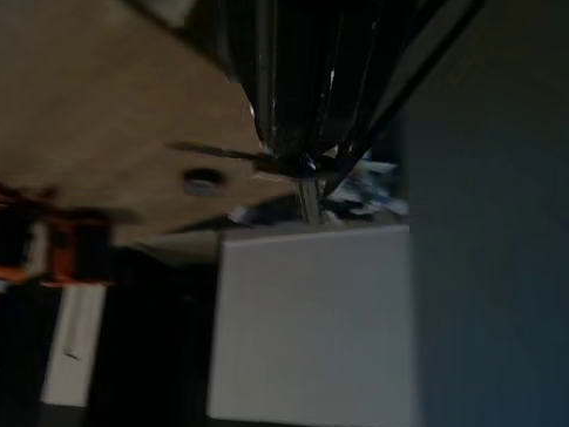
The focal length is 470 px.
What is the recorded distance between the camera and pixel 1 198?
0.536m

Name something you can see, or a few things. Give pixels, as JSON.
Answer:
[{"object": "key ring", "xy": [304, 163]}]

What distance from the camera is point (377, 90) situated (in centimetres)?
8.3

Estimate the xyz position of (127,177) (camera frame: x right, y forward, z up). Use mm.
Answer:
(-167, 496, 38)

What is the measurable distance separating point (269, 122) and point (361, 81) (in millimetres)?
19

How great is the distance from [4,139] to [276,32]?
0.441 m

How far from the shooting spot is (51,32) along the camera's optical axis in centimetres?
29.4

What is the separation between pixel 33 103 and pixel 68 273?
0.825 feet

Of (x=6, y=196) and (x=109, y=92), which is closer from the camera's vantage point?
(x=109, y=92)

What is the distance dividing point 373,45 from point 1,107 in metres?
0.395

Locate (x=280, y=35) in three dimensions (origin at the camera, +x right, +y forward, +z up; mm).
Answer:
(0, 70, 26)

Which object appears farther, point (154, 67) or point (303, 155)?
point (154, 67)

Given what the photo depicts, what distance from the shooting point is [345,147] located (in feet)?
0.326

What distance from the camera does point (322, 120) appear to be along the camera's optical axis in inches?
3.44

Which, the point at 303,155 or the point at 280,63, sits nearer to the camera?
the point at 280,63

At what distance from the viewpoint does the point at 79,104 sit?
37.0cm

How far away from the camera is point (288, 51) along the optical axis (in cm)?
7.2

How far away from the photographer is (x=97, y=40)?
0.986 feet
